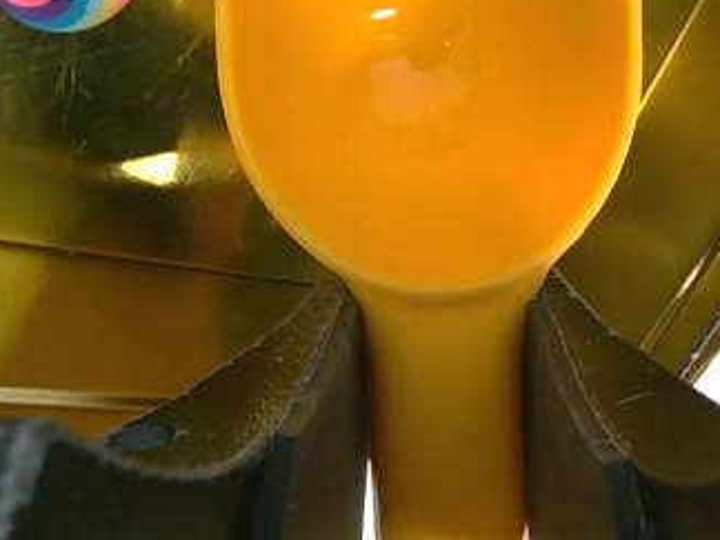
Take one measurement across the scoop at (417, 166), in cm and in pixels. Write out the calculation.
Physical size ≈ 4.9 cm
Endpoints: (245, 166), (618, 166)
Apparent size = 618 - 245 = 373 px
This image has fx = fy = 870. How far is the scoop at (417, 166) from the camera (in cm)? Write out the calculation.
Distance from the camera = focal length * physical size / apparent size = 870 * 4.9 / 373 = 11.4 cm
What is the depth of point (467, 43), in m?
0.12
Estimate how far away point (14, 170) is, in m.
0.17
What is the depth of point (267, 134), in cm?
11.4
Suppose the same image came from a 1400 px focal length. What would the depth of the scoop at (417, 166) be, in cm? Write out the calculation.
Distance from the camera = focal length * physical size / apparent size = 1400 * 4.9 / 373 = 18.4 cm
